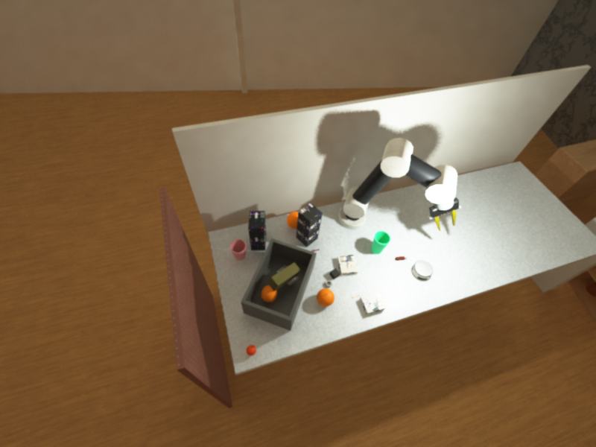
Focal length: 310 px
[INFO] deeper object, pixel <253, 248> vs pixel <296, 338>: pixel <253, 248>
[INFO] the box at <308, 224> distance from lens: 130 centimeters
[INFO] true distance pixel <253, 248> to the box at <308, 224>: 29 centimeters
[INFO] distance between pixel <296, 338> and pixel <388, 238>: 58 centimeters
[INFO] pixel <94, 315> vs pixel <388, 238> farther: pixel <94, 315>
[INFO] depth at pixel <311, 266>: 125 centimeters
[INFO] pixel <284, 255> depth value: 137 centimeters
